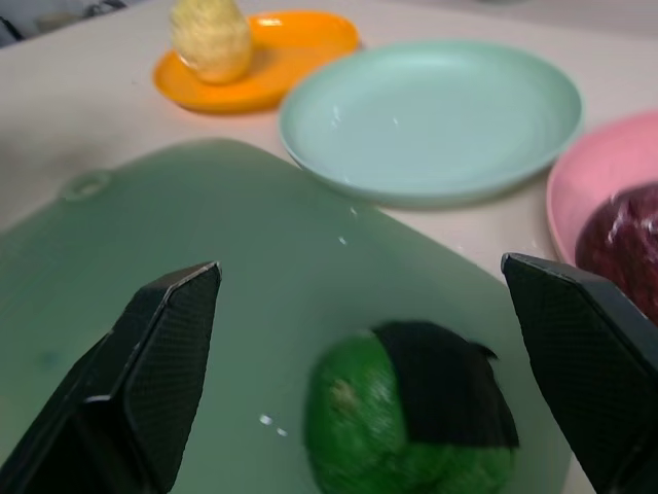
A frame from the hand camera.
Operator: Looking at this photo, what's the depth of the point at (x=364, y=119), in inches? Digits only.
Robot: 12.1
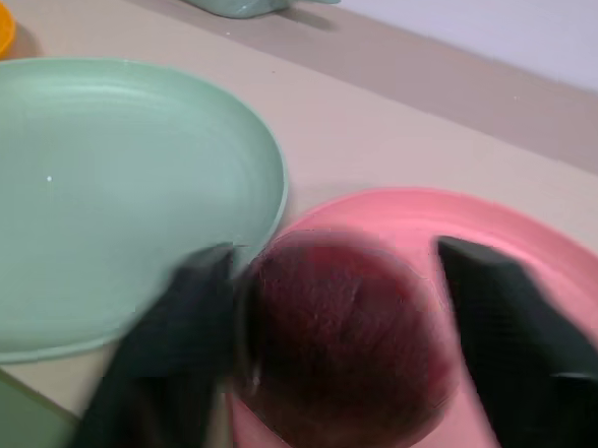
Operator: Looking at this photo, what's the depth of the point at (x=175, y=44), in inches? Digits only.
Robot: 13.3
